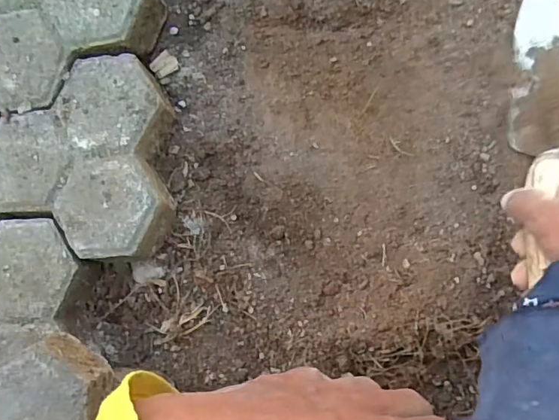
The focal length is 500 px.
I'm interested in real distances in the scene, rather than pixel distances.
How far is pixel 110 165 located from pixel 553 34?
0.411 meters

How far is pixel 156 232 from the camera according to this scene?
0.476 metres

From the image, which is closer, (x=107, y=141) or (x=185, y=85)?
(x=107, y=141)

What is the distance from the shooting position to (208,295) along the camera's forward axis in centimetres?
50.4

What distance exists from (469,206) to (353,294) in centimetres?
13.6

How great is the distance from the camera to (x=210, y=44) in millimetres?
531

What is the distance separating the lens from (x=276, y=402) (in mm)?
204

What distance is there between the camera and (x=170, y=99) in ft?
1.742

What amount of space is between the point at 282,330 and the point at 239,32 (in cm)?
30.6

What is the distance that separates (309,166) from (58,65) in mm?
263

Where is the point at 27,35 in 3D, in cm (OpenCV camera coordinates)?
(-24.5, -16.8, 48.5)

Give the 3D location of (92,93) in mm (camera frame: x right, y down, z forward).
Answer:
(-180, -111, 480)

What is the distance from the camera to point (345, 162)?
1.690 ft

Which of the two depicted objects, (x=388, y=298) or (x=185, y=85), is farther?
(x=185, y=85)

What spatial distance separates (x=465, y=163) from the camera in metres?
0.496

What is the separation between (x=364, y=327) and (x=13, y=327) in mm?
337

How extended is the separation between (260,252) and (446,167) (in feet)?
0.644

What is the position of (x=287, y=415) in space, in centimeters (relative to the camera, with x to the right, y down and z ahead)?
(0.3, 8.2, 19.6)

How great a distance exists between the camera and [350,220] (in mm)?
513

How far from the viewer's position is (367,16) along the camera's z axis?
1.717ft
